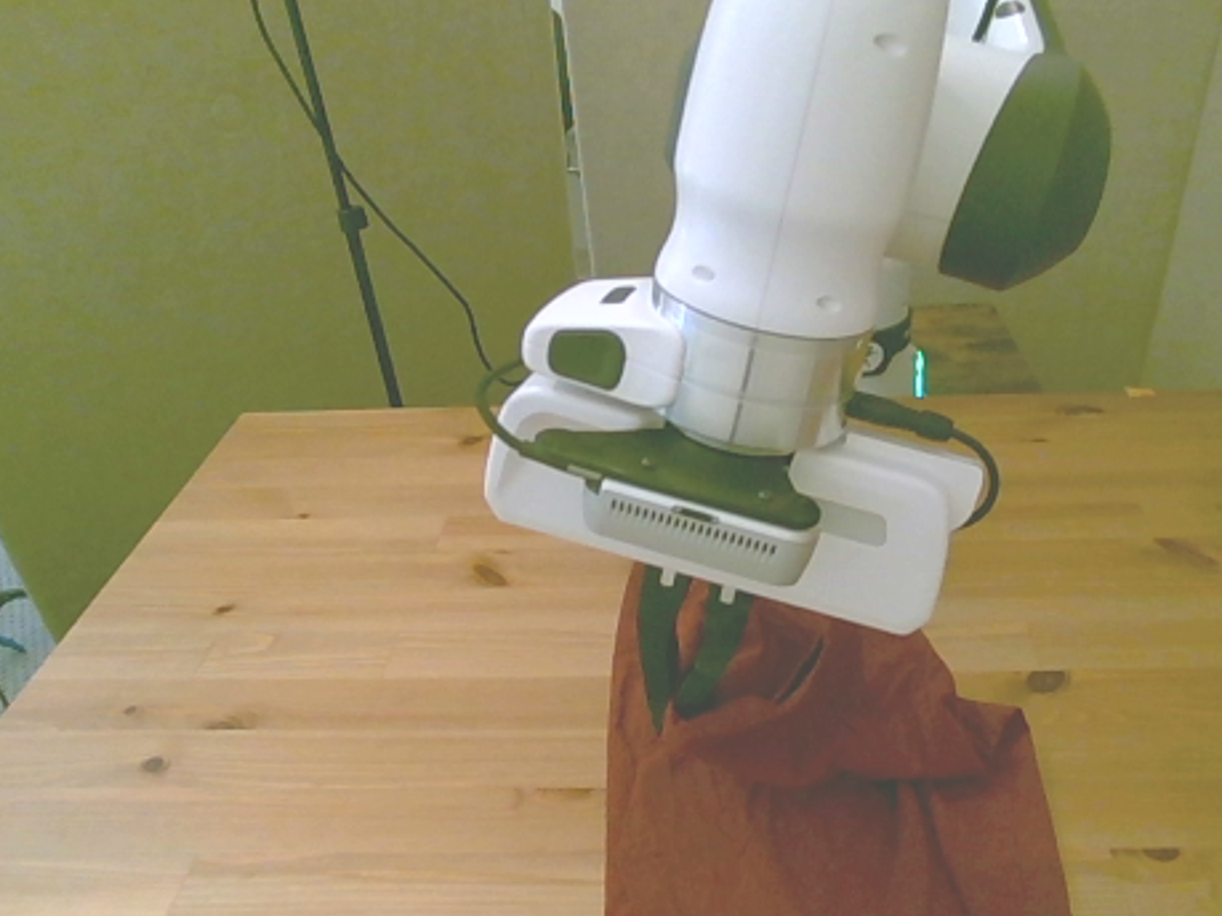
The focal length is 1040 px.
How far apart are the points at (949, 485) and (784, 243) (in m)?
0.128
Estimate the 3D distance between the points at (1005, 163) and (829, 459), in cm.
13.6
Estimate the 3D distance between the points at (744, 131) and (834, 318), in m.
0.074
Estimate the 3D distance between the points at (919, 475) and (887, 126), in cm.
13.5
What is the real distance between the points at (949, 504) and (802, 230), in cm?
13.6
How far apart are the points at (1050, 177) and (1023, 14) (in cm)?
13.3
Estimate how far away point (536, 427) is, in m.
0.438
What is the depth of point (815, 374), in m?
0.386
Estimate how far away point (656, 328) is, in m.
0.387
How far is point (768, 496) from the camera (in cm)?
43.1
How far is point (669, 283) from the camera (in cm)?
38.5
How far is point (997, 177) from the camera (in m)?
0.414
